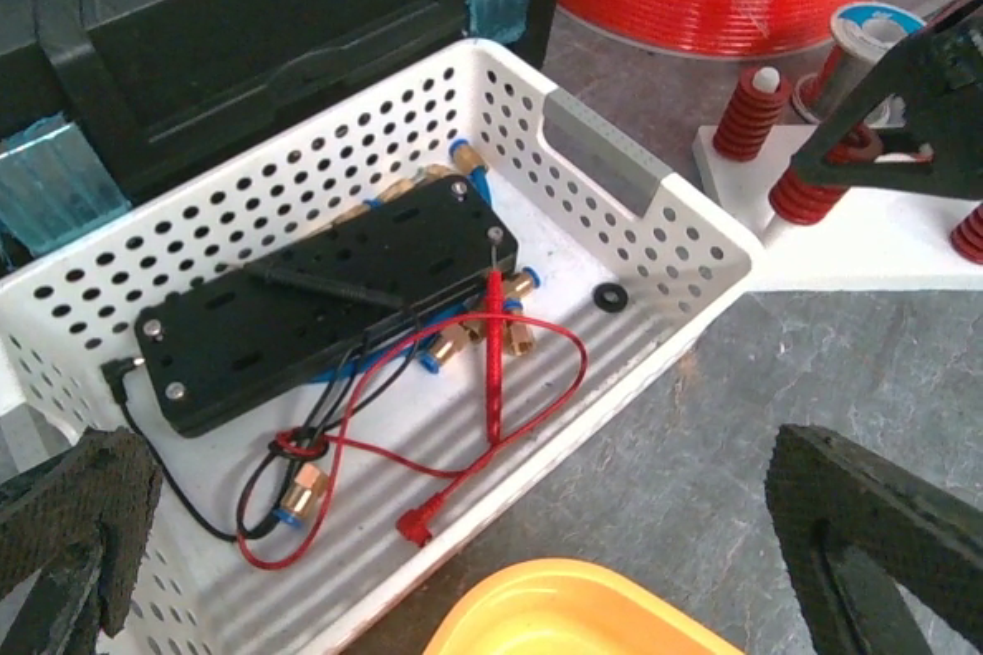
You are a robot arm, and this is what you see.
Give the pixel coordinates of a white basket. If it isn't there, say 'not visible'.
column 652, row 215
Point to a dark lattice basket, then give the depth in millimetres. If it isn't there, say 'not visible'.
not visible
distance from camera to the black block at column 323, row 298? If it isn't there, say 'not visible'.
I'd estimate 343 mm.
